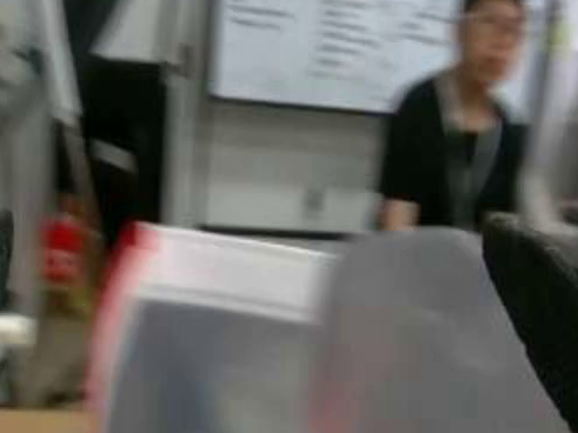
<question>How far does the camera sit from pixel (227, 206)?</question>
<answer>I'd estimate 115.9 inches.</answer>
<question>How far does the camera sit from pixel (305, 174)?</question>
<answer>I'd estimate 119.2 inches.</answer>
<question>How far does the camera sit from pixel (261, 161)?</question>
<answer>I'd estimate 115.5 inches.</answer>
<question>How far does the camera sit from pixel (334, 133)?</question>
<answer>I'd estimate 118.1 inches.</answer>
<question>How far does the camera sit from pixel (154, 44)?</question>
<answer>I'd estimate 94.0 inches.</answer>
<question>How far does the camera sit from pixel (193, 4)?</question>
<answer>I'd estimate 94.8 inches.</answer>
